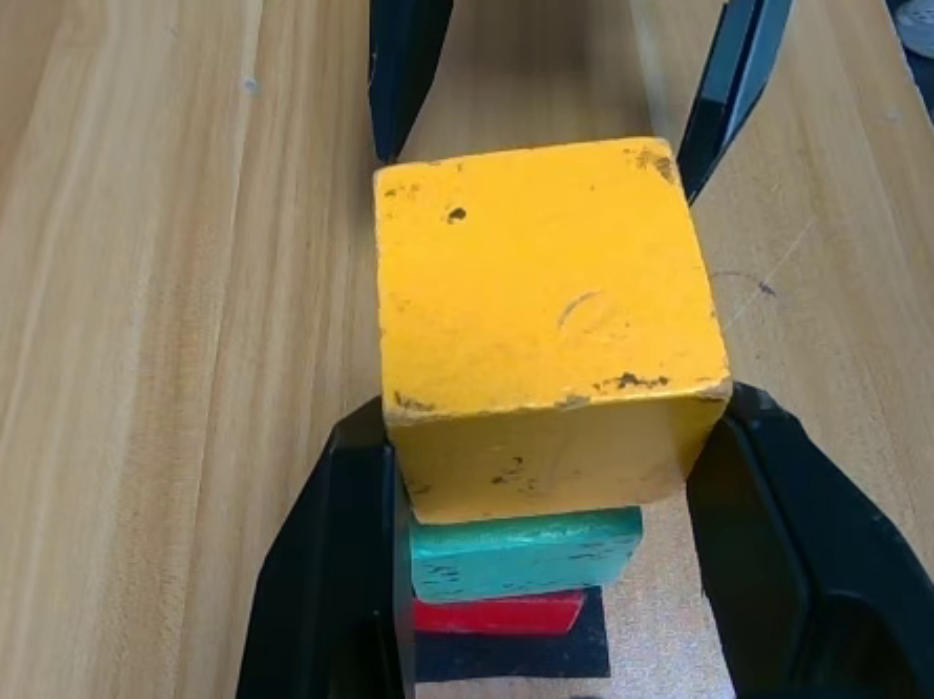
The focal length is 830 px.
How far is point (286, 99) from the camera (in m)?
0.288
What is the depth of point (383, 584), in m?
0.085
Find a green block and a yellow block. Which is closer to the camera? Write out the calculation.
Green block: pixel (490, 559), depth ≈ 13.7 cm
Yellow block: pixel (555, 380), depth ≈ 9.9 cm
Compare the depths: 9.9 < 13.7
Closer: yellow block
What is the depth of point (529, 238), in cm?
10.8
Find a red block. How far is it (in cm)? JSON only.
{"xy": [519, 616], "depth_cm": 18.5}
